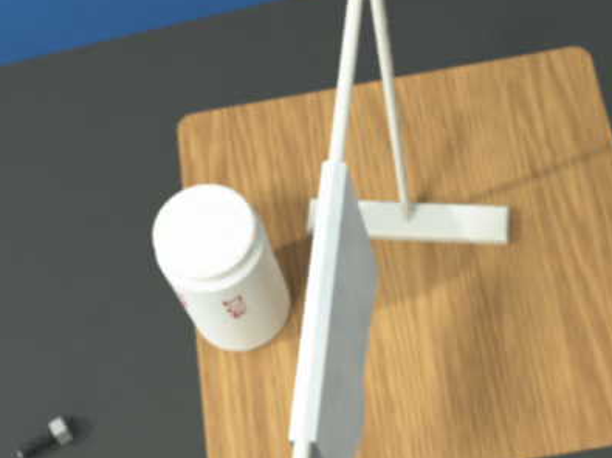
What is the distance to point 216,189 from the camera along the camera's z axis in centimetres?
81.9

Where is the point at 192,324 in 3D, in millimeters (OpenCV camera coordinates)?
(-89, 75, 934)

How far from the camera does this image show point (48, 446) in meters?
0.897

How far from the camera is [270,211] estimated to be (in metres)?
0.969

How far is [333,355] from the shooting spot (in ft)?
1.746

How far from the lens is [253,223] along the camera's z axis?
31.66 inches

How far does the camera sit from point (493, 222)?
0.923m

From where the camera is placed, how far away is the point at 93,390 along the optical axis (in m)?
0.920

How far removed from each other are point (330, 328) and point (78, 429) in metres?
0.441

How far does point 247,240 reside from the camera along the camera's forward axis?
2.617 feet

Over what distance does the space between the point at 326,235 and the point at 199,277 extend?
27.5 centimetres

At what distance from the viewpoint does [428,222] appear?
3.054ft

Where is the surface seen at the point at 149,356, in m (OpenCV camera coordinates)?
(-0.123, 0.100, 0.927)

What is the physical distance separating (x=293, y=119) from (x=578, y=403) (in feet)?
1.115

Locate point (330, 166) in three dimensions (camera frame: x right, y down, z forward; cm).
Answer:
(1.2, -2.9, 55.0)
